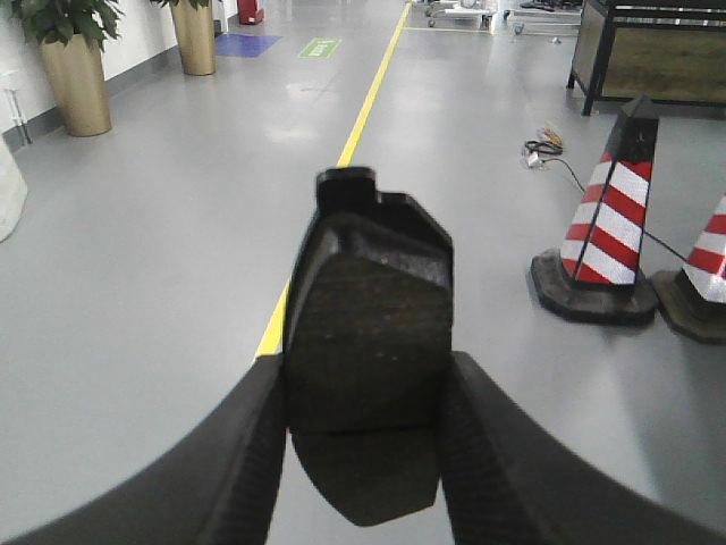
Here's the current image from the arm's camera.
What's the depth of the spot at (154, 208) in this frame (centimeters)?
237.5
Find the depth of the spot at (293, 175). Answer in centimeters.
267.2
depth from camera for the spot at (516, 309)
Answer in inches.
72.1
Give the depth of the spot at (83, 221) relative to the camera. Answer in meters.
2.278
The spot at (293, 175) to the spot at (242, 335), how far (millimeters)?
1176
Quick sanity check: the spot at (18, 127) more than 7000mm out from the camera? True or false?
False.
